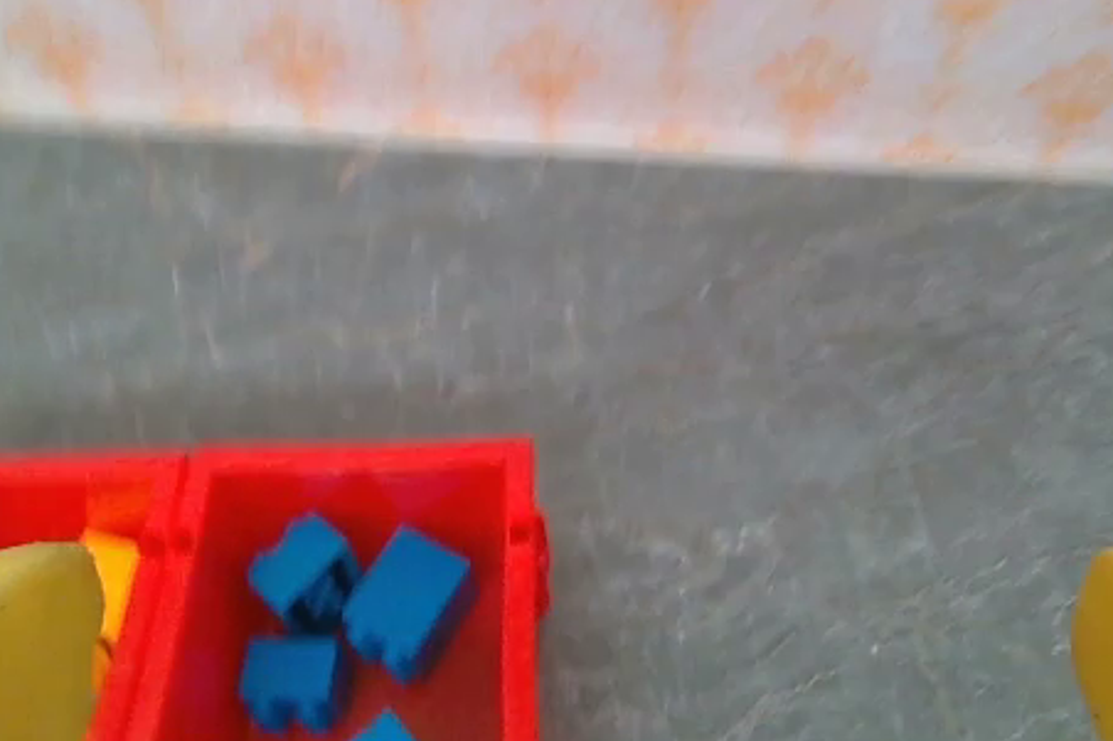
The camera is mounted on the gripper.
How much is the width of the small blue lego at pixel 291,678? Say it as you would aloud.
Four centimetres
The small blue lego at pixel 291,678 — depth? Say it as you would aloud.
Thirty-three centimetres
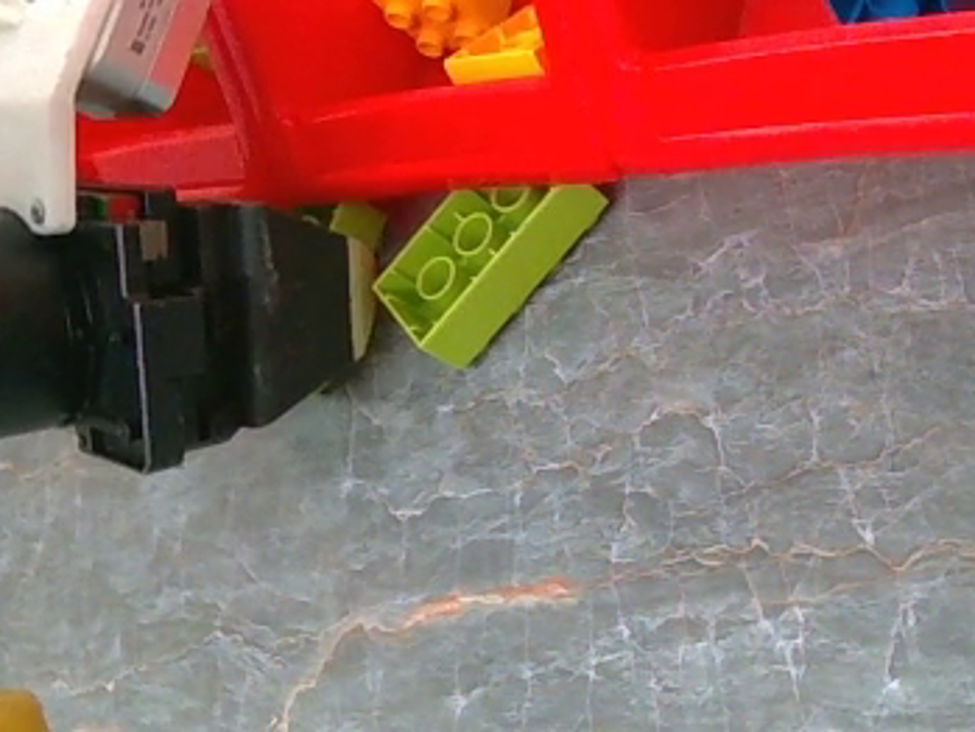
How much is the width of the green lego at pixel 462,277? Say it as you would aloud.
Four centimetres
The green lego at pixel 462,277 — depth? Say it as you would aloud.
Thirty centimetres
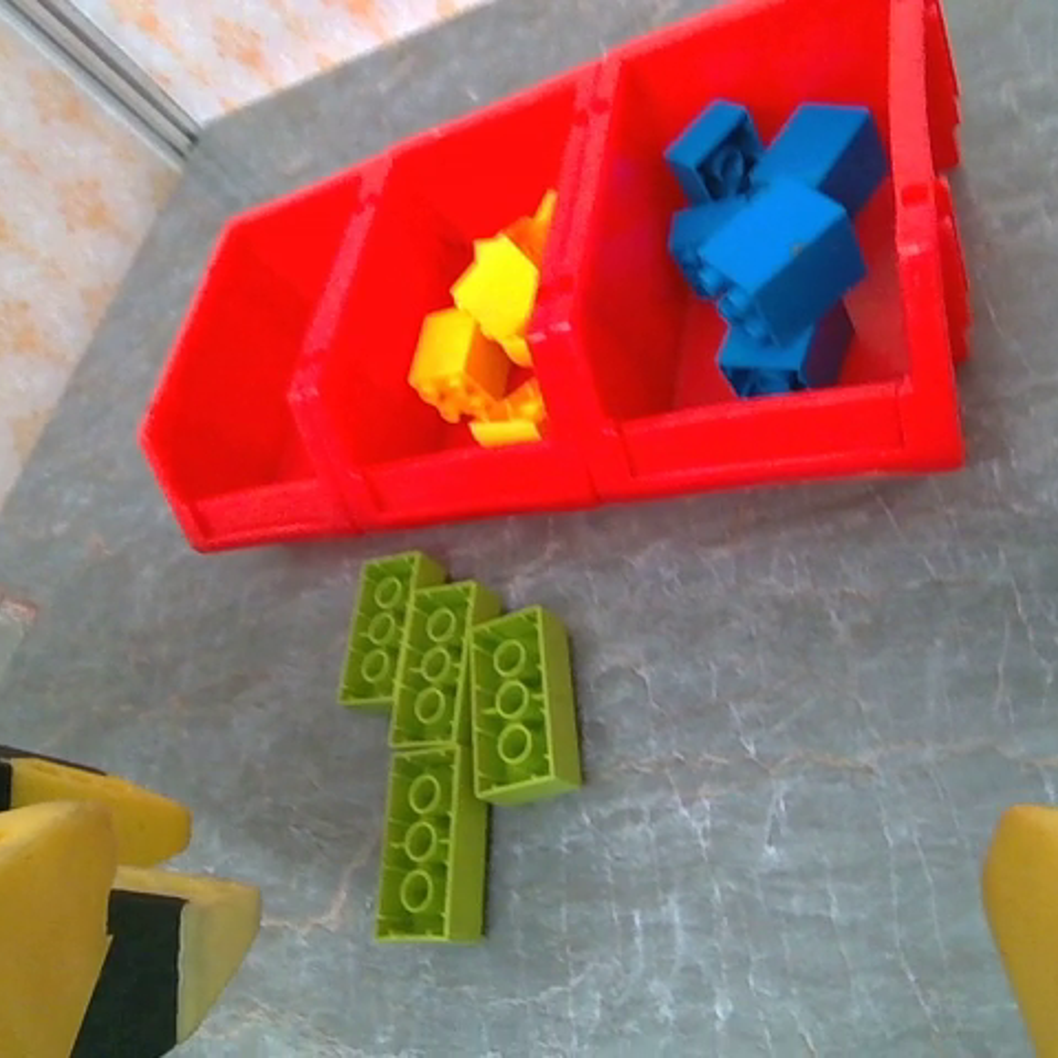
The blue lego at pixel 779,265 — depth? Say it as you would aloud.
Twenty-seven centimetres
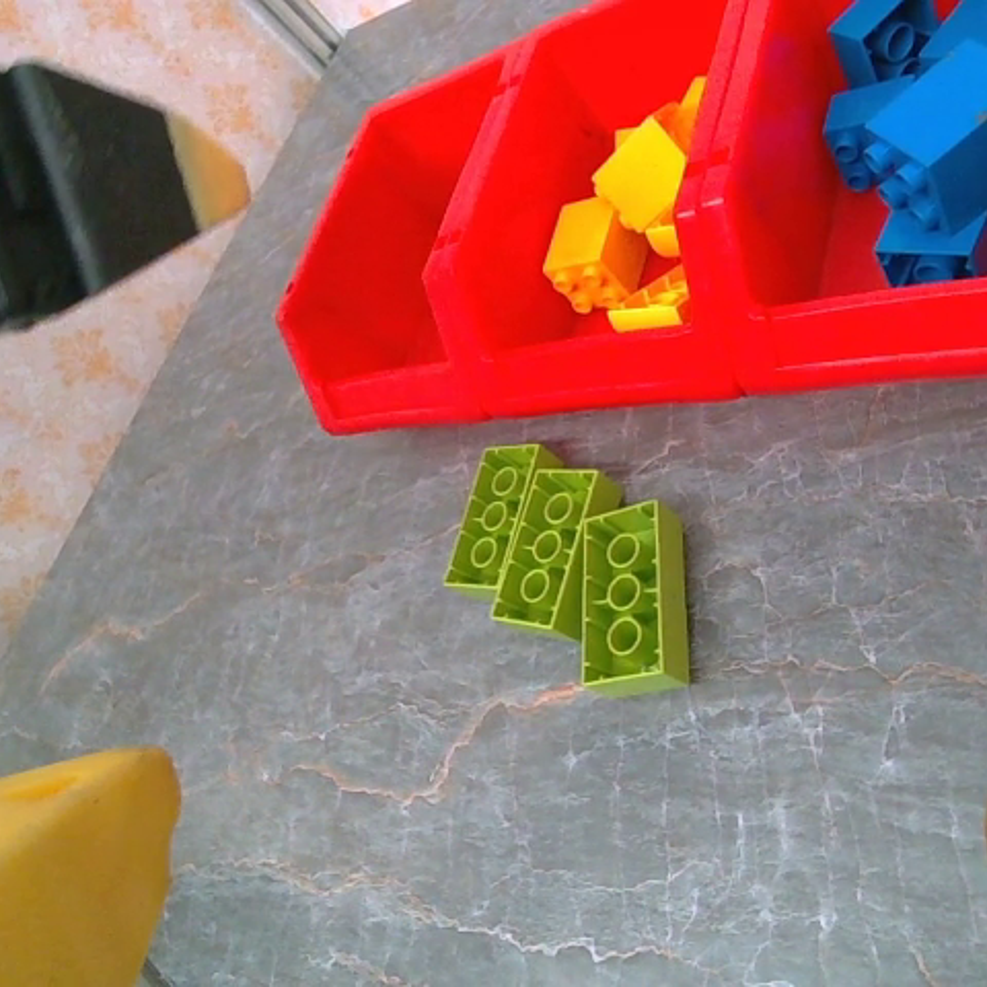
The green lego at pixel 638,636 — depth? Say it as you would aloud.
Twenty-seven centimetres
